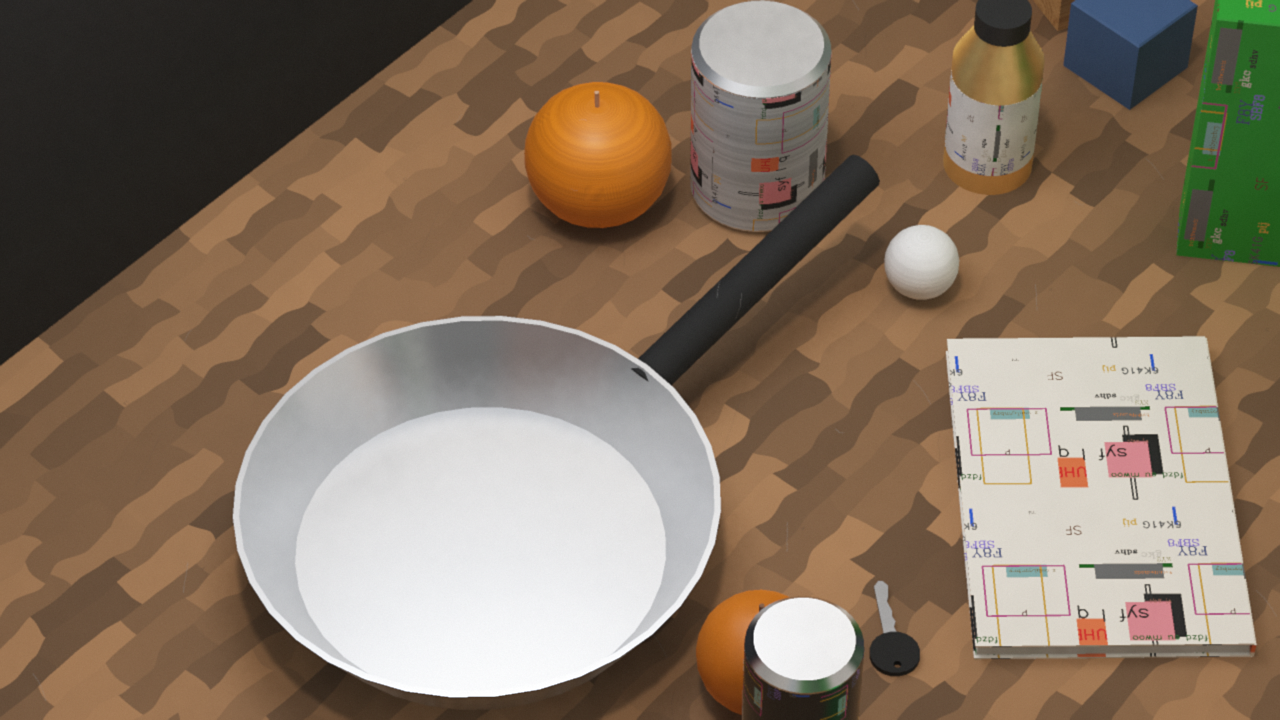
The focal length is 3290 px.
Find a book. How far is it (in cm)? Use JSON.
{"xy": [1096, 500], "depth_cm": 165.8}
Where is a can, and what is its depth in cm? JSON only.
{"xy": [758, 113], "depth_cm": 172.3}
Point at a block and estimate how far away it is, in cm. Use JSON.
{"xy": [1129, 45], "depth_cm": 182.5}
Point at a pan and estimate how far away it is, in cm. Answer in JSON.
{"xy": [499, 491], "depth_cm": 167.2}
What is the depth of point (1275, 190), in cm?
173.4
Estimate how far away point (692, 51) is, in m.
1.74
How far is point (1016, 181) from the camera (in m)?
1.81
